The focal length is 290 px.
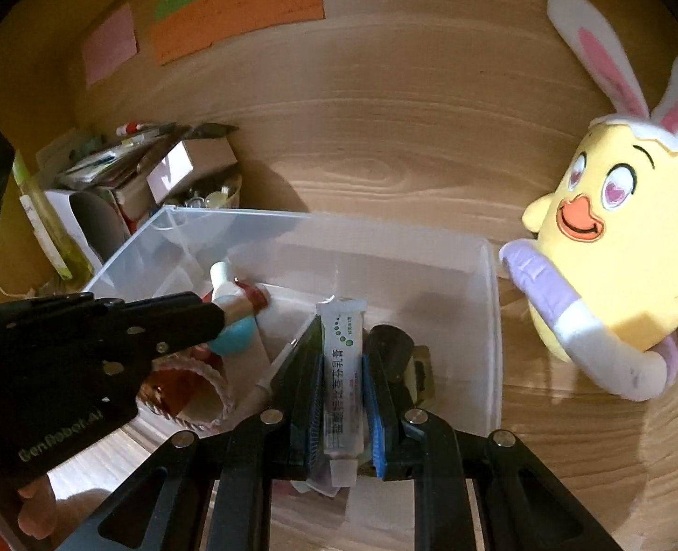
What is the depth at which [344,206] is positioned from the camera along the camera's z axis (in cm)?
29.8

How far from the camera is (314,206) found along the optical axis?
0.309m

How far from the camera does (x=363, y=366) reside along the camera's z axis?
11.4 centimetres

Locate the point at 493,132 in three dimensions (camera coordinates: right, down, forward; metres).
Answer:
(0.130, -0.123, 0.197)

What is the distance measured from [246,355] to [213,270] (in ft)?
0.290

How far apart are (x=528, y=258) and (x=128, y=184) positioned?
35.8 cm

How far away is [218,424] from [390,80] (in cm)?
28.7

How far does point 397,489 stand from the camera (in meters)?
0.124

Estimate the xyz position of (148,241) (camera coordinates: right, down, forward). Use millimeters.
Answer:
(-160, -31, 202)

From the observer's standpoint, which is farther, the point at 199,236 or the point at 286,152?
the point at 286,152

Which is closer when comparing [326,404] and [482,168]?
[326,404]

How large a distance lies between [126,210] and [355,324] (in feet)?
0.926

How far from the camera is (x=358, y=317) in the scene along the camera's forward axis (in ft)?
0.424

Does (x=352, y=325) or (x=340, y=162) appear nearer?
(x=352, y=325)

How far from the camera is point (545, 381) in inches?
6.14

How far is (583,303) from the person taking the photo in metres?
0.106

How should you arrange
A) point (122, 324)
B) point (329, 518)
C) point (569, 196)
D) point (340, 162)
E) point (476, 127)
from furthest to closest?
point (340, 162), point (476, 127), point (569, 196), point (329, 518), point (122, 324)

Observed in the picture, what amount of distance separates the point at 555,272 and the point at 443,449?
12.2cm

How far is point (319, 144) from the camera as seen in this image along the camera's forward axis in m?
0.259

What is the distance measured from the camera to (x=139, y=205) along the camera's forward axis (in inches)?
10.06

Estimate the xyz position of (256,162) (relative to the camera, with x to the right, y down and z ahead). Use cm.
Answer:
(-9.0, -12.5, 29.0)

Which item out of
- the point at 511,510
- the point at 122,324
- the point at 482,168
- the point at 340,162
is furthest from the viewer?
the point at 340,162

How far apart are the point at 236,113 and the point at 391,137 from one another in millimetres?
161
